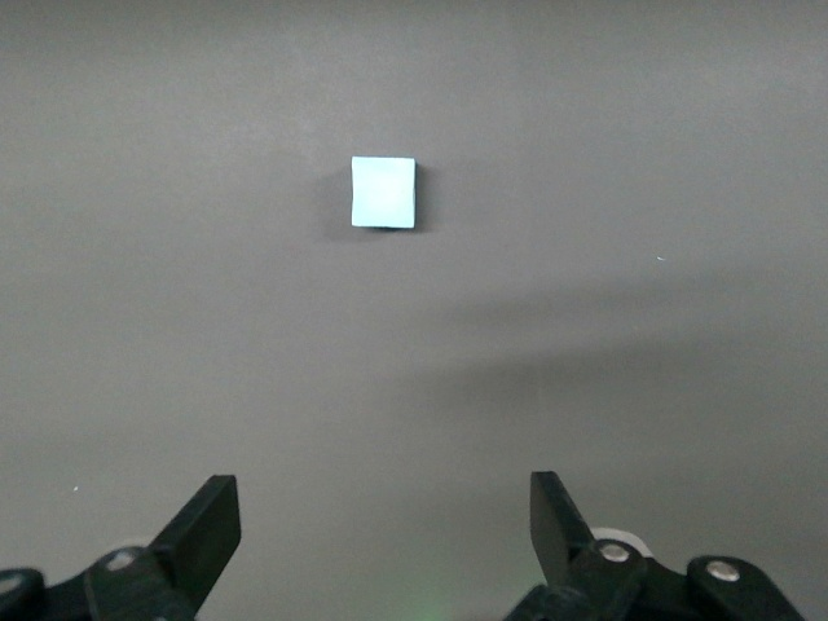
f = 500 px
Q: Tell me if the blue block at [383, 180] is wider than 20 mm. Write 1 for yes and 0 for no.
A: 1
